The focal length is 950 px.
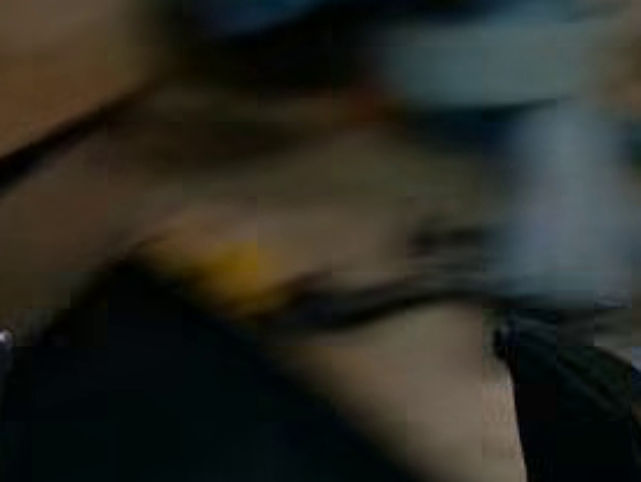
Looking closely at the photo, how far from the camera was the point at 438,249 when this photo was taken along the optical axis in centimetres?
28.2

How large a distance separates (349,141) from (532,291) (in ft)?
0.310

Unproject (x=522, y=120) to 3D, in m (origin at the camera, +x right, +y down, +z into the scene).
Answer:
(0.059, -0.036, 0.293)

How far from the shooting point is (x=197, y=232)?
28.1 centimetres

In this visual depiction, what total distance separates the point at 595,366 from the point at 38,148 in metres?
0.213

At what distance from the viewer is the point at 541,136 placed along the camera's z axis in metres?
0.294

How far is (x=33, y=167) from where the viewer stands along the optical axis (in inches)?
10.66

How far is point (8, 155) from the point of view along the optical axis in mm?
261

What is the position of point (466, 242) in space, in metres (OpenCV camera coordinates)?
(0.042, 0.000, 0.285)

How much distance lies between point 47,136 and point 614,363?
0.215m

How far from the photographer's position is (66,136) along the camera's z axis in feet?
0.935

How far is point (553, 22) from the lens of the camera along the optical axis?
297mm

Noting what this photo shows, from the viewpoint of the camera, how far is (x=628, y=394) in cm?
8.9

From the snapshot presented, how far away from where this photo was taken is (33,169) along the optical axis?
269mm

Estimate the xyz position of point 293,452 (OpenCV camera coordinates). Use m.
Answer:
(-0.006, 0.047, 0.210)
